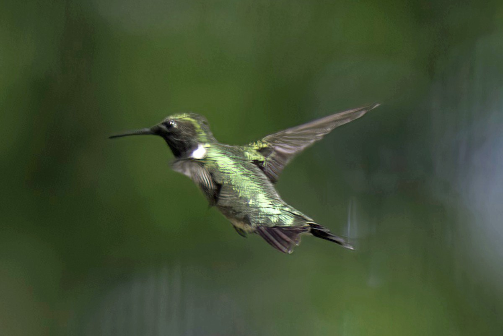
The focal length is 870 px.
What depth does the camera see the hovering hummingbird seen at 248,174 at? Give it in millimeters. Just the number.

276

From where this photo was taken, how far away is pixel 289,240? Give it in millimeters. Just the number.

233

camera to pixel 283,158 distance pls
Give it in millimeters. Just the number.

290

